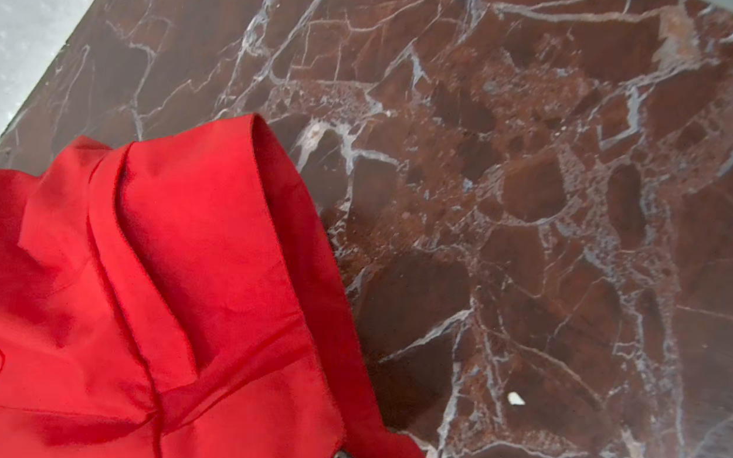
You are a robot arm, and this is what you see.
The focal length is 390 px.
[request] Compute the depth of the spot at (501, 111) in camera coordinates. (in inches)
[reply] 9.0 inches
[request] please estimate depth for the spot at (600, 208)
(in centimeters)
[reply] 19.2 centimeters
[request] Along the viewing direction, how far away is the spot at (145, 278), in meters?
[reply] 0.191 meters
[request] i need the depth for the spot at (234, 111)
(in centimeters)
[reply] 31.6 centimeters
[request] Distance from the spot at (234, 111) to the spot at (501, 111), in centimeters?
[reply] 19.8 centimeters
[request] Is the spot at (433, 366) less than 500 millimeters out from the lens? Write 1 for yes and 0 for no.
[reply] 1
